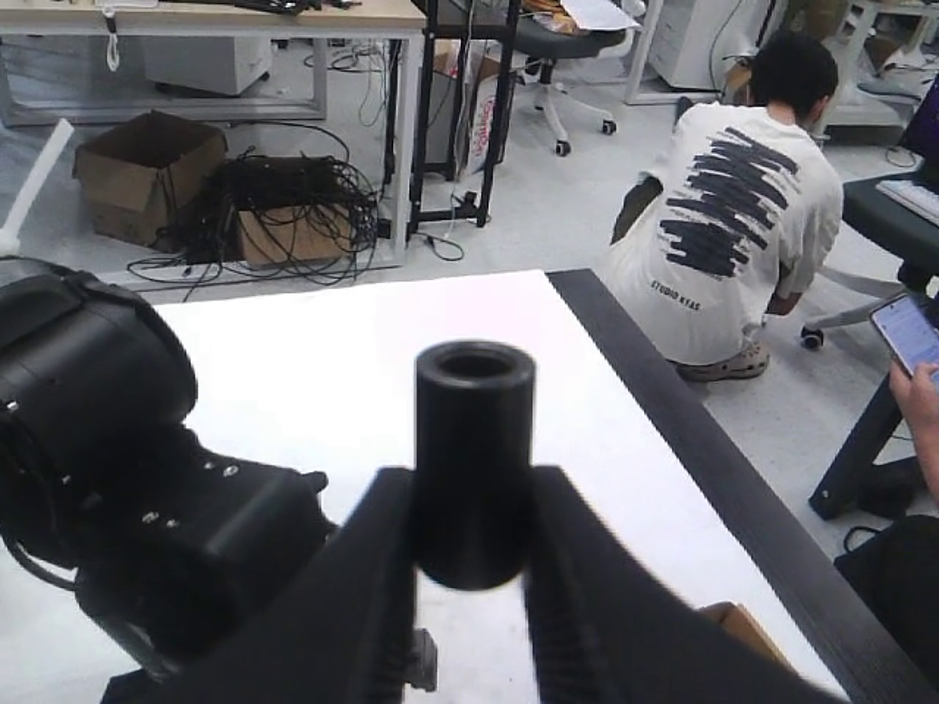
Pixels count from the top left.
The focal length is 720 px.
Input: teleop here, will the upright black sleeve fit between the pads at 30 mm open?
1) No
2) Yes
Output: 2
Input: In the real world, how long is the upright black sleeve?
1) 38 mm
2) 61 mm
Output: 1
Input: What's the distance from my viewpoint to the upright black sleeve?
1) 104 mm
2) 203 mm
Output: 1
